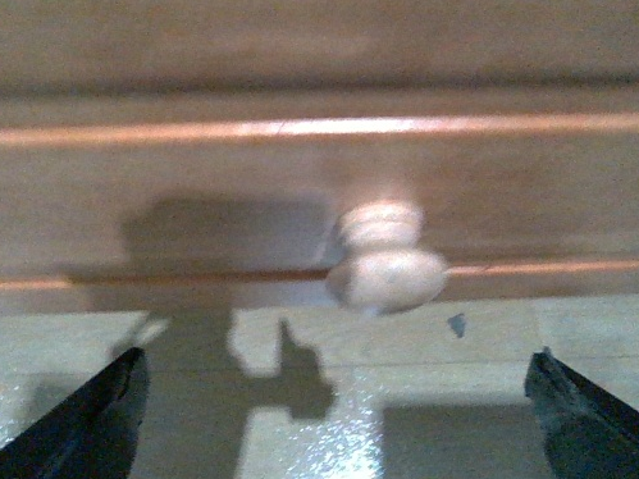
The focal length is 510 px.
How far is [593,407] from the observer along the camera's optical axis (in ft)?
0.278

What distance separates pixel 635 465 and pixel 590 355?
483 millimetres

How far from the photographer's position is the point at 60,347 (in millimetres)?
457

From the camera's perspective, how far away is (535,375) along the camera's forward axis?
3.96 inches

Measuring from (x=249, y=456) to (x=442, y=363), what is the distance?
0.203 meters

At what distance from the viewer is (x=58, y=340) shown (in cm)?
46.2

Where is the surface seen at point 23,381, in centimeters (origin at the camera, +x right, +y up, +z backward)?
(-27.1, -13.0, -44.5)

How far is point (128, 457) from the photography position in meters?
0.088

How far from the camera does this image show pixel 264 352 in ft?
1.582

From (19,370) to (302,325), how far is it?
0.267m

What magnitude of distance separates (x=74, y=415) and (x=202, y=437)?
412mm

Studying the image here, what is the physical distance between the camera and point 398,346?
0.497m

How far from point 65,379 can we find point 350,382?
10.25 inches

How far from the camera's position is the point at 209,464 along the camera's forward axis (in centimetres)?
44.2

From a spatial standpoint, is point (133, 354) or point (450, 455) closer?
point (133, 354)

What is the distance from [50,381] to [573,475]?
0.465 metres

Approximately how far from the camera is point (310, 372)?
48.1cm

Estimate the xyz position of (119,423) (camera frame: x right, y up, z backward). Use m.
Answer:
(-0.034, -0.031, -0.083)

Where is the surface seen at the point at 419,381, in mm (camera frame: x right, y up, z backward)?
(95, -136, -489)
